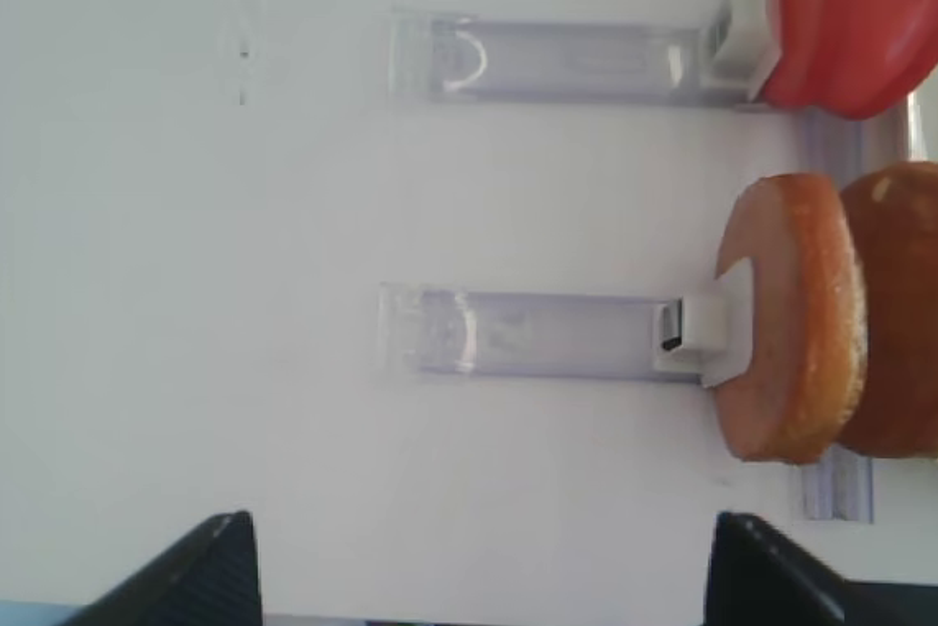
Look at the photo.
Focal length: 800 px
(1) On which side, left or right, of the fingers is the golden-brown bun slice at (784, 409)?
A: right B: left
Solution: A
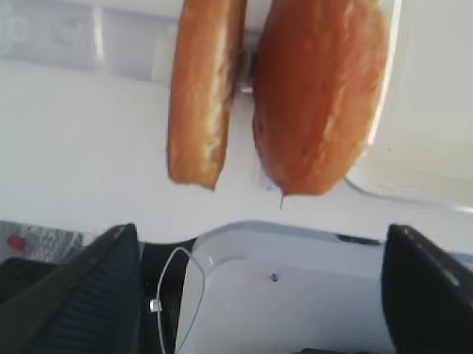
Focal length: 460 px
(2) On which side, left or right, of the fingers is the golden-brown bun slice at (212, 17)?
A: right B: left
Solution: B
